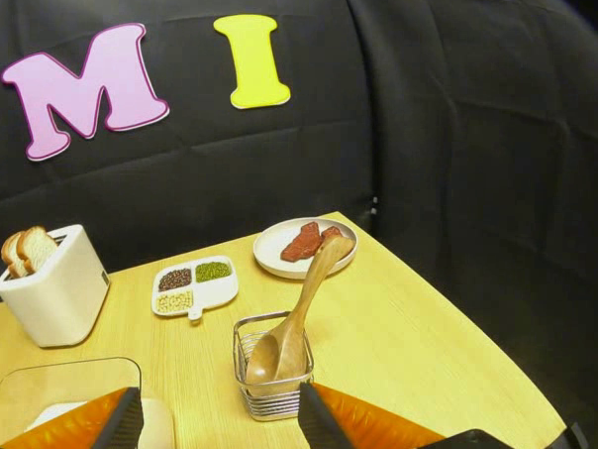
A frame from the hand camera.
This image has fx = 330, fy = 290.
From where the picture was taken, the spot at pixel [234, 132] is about 78 cm away.
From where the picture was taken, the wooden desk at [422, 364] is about 35 cm away.
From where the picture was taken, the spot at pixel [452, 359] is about 35 cm away.
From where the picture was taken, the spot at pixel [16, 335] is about 42 cm away.
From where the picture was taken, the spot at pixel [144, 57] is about 60 cm away.
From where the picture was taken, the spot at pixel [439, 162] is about 84 cm away.
